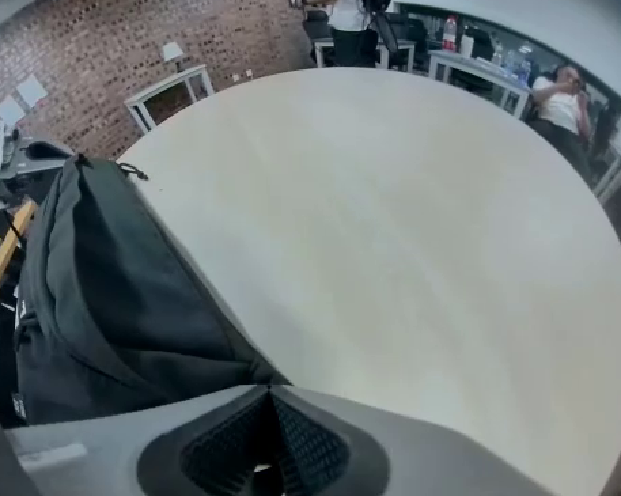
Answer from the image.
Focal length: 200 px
### I want to know how far the surface at <362, 224> is from the camera. In cm, please. Roughly is fine. Format: JSON
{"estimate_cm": 18}

### Give me the direct distance from the surface at <362, 224> to the surface at <310, 129>. In cm, please. Roughly is fine. Format: JSON
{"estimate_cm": 19}

### How much farther than the surface at <256, 253> is the surface at <310, 129> from the camera, in cm? Roughly is fine. Format: JSON
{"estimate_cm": 12}

### The surface at <427, 124> vs the surface at <280, 273>: is the first one nearer the camera? Format: JSON
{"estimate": false}

### What's the as-the-crow-flies distance from the surface at <280, 273> to the surface at <427, 124>, in cm? Roughly is fine. Format: JSON
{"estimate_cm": 33}

### How far does the camera sit from the surface at <385, 162>, in cm? Roughly is fine. Format: JSON
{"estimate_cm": 23}

### Find out if the surface at <386, 112> is farther than 20 centimeters from the camera
Format: JSON
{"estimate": true}

